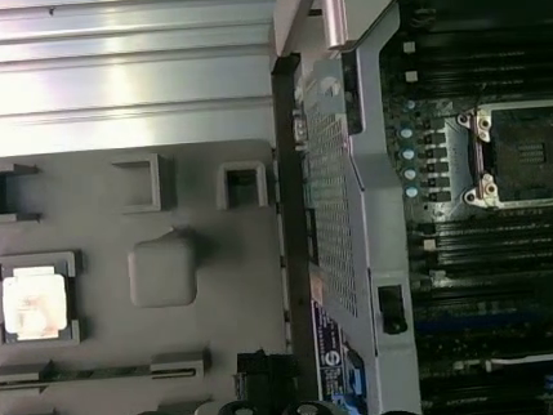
What's the depth of the tray at (84, 188) in this frame (cm)? Reply in plain English.
Answer: The image puts the tray at (84, 188) at a depth of 35.7 centimetres.
Between the post at (163, 268) and the socket at (533, 155), which is further from where the shot was taken? Reply in plain English.
Answer: Comparing the post at (163, 268) and the socket at (533, 155), the more distant object is the socket.
What's the z-distance of the point at (25, 196) from the camera (cm)? Reply in plain English.
Answer: The distance from the camera to the point at (25, 196) is 35.3 centimetres.
What's the straight distance from the point at (112, 245) over to the socket at (533, 155) (cm)? Reply in plain English.
Answer: Straight-line distance, the point at (112, 245) to the socket at (533, 155): 30.7 centimetres.
From where this photo was taken, how far away is the cpu at (34, 304) (cm)? Reply in plain English.
Answer: The z-distance from the camera to the cpu at (34, 304) is 34.0 centimetres.
How far is the point at (462, 235) from where the picture was taken (cm)? Reply in plain English.
Answer: From where the picture was taken, the point at (462, 235) is about 37.1 centimetres away.
Is the point at (493, 251) farther from the camera than the point at (369, 224)?
Answer: Yes
